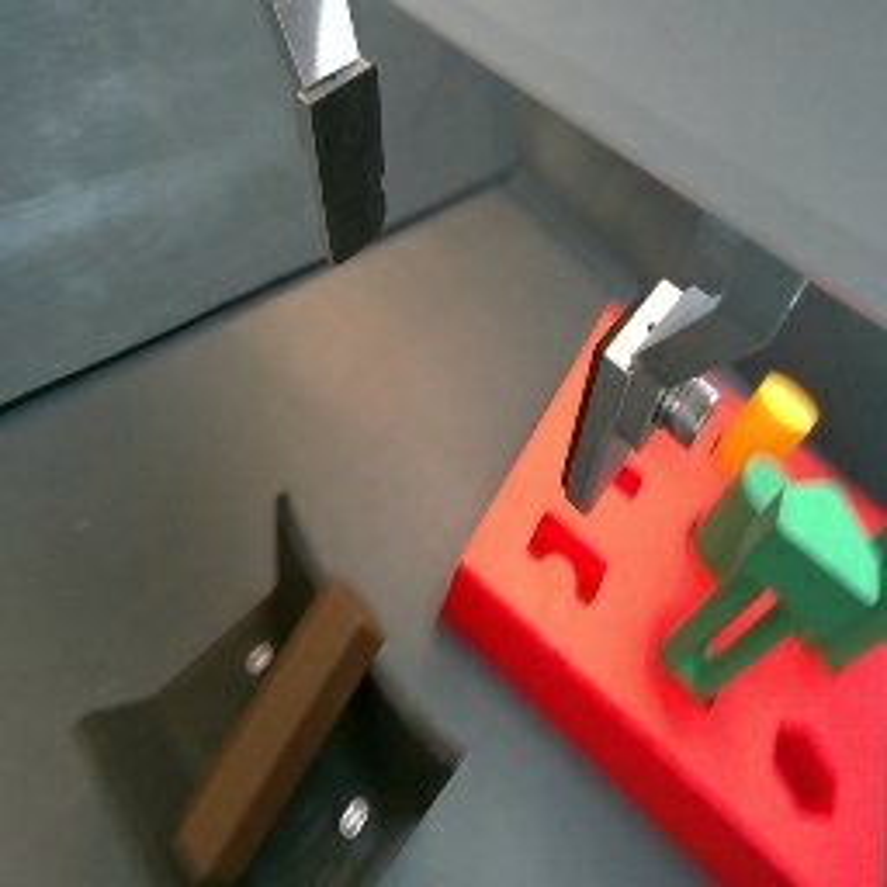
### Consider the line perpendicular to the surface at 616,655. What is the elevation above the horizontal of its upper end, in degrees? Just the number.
89

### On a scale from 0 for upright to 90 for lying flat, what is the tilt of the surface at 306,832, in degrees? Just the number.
89

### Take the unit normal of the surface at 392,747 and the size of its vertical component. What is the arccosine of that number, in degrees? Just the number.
89

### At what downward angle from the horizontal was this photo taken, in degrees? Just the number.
49

